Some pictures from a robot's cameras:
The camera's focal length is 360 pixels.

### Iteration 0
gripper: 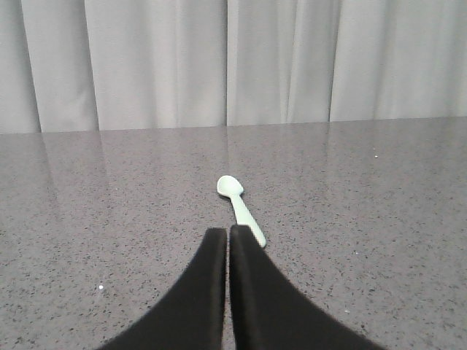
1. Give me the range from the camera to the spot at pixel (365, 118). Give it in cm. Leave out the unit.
80.3
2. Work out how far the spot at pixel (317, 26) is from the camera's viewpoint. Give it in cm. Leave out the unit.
73.4
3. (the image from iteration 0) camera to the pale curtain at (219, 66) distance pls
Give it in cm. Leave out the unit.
74.6
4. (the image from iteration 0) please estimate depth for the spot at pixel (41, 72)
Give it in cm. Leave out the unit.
71.4

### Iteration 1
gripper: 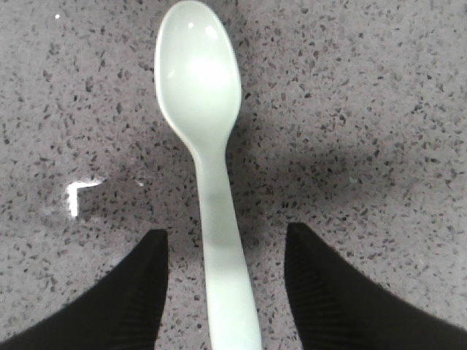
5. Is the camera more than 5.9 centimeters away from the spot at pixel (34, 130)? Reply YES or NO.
YES
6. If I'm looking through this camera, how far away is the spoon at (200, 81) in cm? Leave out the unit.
13.7

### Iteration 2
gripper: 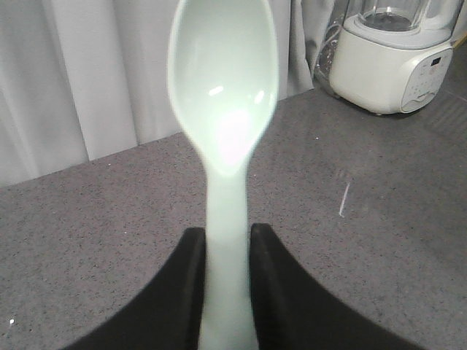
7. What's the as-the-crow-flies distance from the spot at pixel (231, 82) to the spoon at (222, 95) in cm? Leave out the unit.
0.7
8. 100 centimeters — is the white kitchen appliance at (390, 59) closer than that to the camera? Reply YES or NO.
YES
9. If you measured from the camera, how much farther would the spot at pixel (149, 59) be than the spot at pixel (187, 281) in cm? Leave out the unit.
57.6

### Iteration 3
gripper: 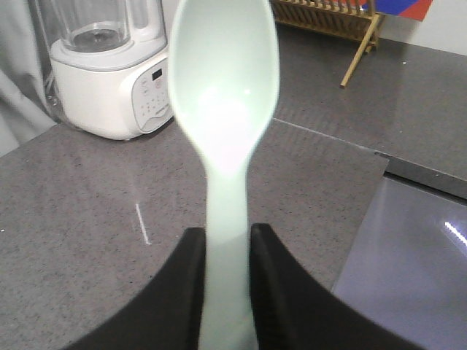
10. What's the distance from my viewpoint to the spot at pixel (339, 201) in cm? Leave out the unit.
61.0
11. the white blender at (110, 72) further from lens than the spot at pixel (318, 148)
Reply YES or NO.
NO
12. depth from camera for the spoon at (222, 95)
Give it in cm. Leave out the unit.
14.0
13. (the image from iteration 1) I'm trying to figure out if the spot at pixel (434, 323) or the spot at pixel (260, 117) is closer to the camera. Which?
spot at pixel (434, 323)
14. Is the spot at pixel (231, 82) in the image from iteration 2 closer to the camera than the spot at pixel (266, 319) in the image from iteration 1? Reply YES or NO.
YES
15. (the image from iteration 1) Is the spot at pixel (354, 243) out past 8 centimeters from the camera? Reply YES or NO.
YES
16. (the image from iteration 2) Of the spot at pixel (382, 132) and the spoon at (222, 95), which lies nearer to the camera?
spoon at (222, 95)
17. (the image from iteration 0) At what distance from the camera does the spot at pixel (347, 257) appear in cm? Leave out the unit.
32.6
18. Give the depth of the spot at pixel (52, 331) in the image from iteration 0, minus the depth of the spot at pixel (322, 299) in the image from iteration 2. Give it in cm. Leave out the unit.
17.9
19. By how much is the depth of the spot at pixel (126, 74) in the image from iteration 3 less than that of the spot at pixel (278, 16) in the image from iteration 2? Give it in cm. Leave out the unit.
9.6
